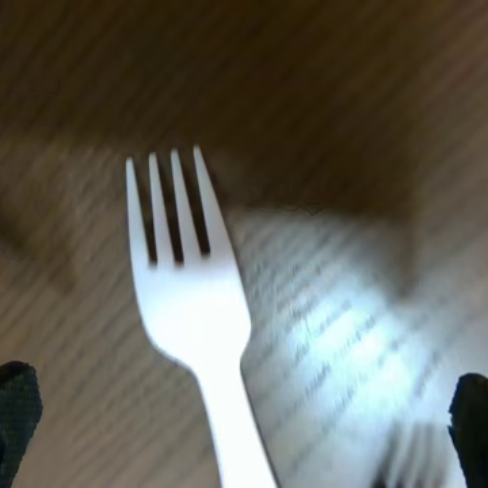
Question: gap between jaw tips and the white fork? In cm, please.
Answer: That's about 2.9cm.

